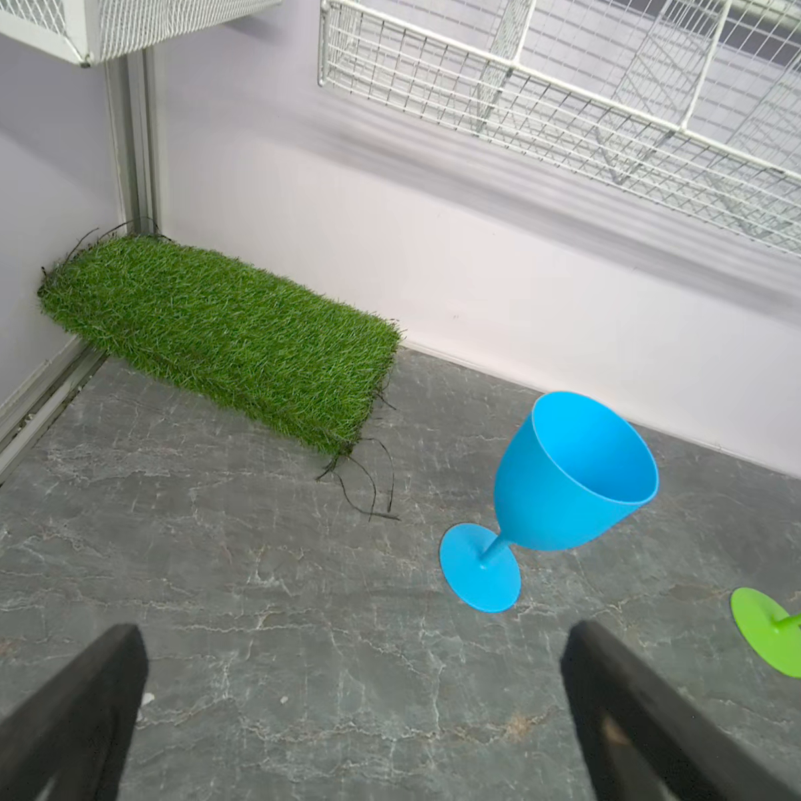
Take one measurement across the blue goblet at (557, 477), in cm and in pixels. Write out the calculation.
Real size ≈ 18.5 cm
Endpoints: (441, 566), (628, 423)
Size in the image = √((628 - 441)² + (566 - 423)²) = 235 px
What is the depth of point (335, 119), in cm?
47.4
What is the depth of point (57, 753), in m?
0.067
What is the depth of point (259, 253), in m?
0.579
